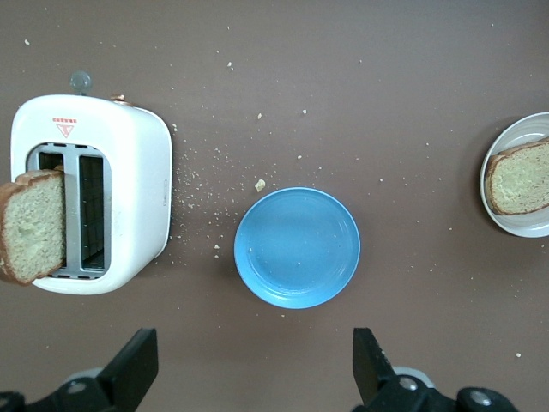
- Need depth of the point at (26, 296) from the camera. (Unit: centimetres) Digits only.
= 53.8
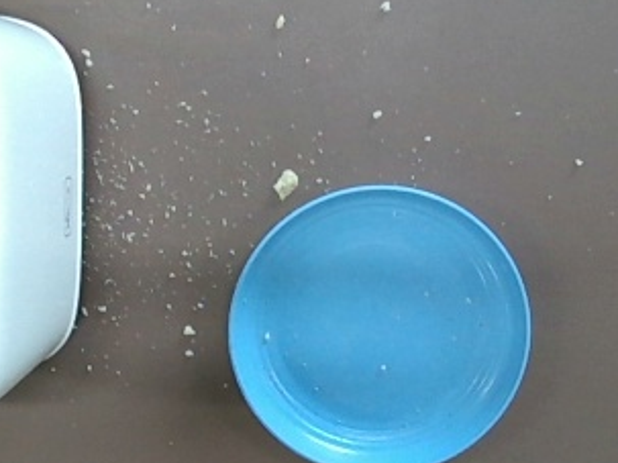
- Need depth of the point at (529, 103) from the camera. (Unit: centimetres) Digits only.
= 52.5
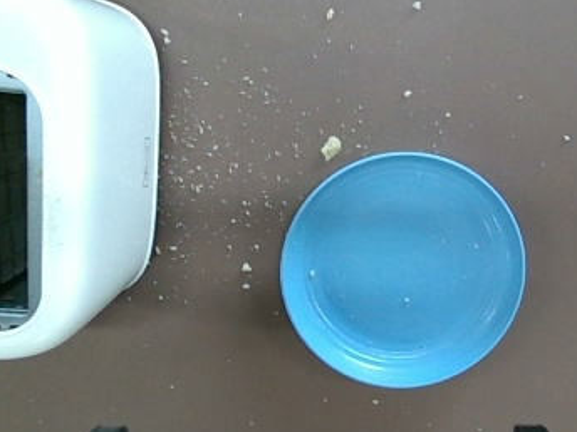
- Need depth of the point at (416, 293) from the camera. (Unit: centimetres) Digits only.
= 54.0
